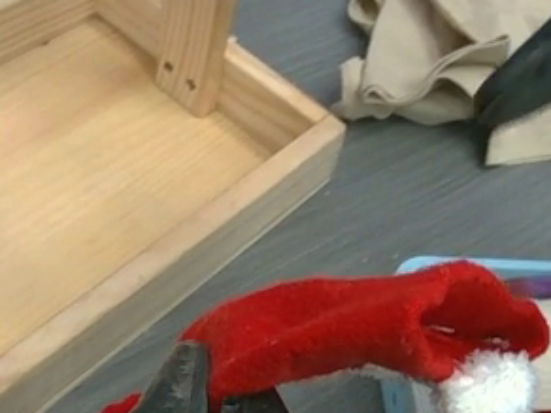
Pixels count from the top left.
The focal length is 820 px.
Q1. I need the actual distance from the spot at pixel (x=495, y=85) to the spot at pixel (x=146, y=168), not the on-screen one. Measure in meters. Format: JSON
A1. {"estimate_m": 0.407}

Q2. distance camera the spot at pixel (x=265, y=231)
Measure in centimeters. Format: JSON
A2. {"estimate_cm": 52.4}

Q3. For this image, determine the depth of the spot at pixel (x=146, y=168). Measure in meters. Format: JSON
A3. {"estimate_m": 0.536}

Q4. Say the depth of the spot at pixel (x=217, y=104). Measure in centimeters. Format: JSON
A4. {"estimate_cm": 57.5}

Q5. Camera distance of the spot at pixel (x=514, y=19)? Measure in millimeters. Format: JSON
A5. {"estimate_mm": 635}

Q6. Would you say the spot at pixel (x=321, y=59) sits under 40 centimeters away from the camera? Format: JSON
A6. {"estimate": false}

